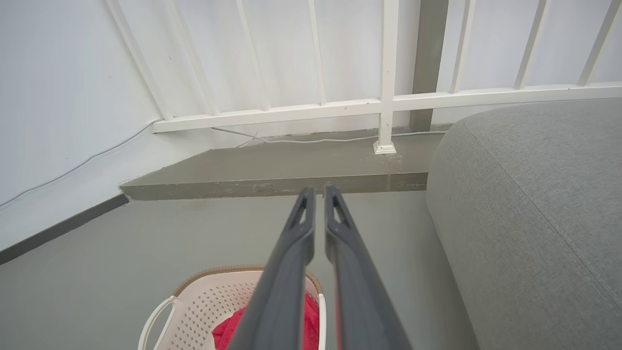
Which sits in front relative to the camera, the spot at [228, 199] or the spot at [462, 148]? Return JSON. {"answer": "spot at [462, 148]"}
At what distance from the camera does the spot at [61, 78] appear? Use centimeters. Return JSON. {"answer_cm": 69}
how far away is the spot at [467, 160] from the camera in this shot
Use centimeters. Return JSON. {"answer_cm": 39}
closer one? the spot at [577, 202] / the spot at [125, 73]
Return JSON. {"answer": "spot at [577, 202]"}
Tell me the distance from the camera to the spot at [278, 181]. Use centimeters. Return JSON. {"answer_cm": 80}
